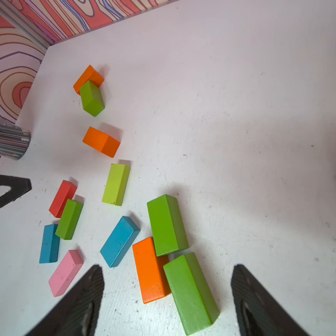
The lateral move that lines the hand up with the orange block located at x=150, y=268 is 2 cm left.
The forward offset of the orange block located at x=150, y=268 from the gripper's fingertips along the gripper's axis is 8 cm.
